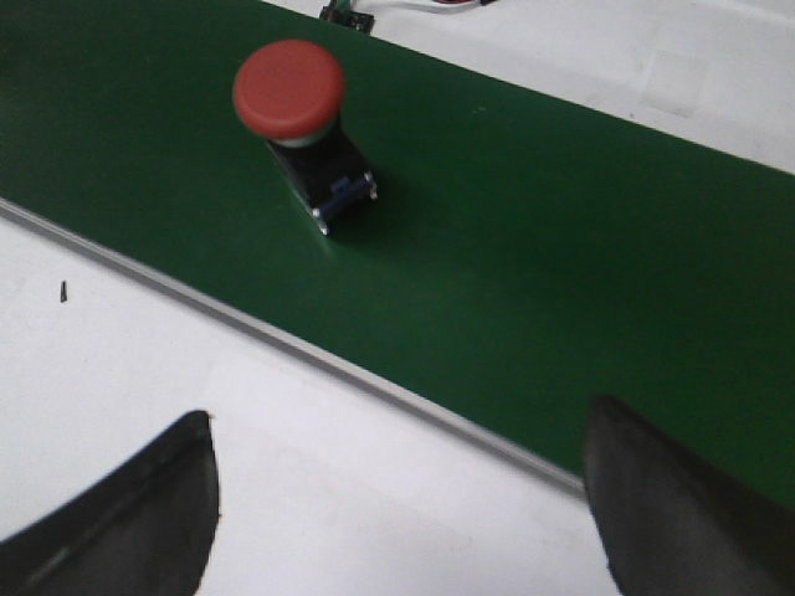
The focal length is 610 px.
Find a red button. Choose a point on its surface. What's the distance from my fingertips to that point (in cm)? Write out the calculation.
Where the fingertips would meet: at (409, 451), depth ≈ 11.7 cm
Red button: at (288, 83), depth ≈ 20.1 cm
Ahead = object depth − fingertip depth = 20.1 − 11.7 = 8.4 cm
Right of the fingertips ≈ -3.7 cm
Down from the fingertips ≈ -9.7 cm
Distance = √(ahead² + right² + down²) = √(8.4² + (-3.7)² + (-9.7)²) = 13.4 cm
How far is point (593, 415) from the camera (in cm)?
10.9
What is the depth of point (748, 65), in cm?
35.5
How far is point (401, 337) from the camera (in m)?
0.249
